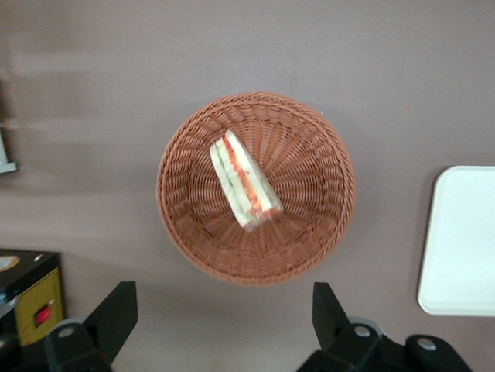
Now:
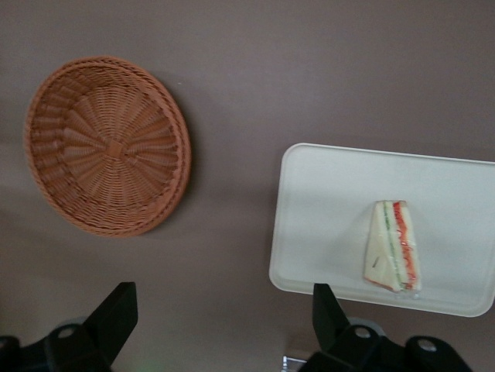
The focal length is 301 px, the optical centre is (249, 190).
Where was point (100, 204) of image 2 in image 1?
[234, 250]
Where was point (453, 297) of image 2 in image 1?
out of view
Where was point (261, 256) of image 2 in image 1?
[408, 284]
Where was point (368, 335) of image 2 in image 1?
on the gripper
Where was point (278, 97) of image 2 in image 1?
[430, 120]
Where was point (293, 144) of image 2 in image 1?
[448, 167]
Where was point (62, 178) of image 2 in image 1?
[191, 227]
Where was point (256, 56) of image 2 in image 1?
[407, 78]
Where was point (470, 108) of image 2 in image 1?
out of view
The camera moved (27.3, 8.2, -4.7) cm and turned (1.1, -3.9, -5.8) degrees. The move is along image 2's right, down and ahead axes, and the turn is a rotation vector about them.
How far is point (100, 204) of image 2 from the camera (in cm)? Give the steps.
In image 1: (234, 250)
Lens distortion: small
Without the rotation = (234, 250) rotated by (-1.1, 3.9, 5.8) degrees = (248, 255)
Shift in x = 248 - 100 = 148 px
Pixels from centre = 248 - 249 = -1 px
Depth = (focal length × move right - pixels from centre × move ahead) / shift = (301 × 27.3 - (-1) × (-4.7)) / 148 = (8217.3 - 4.7) / 148 = 8212.6 / 148 = 55.5 cm
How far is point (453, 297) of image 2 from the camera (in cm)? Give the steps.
In image 1: out of view, so can't triangulate
Depth by eye ≈ 51.6 cm
